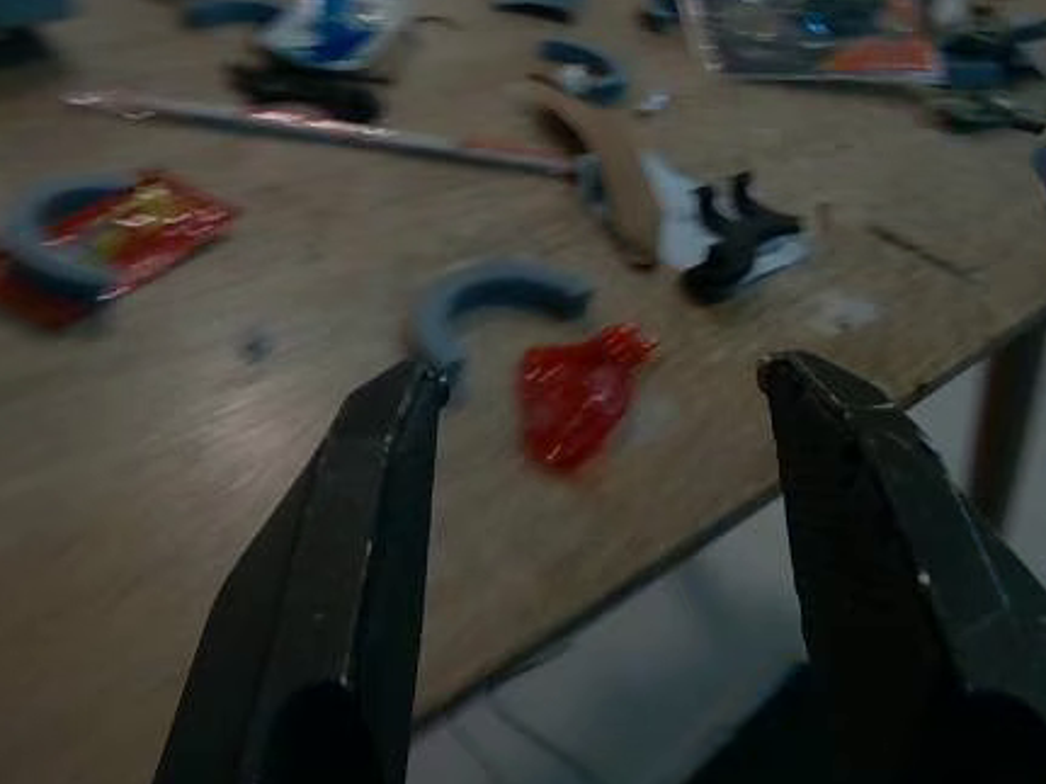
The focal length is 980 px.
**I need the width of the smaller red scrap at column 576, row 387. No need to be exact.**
3 cm

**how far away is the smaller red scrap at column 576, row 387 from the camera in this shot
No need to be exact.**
28 cm

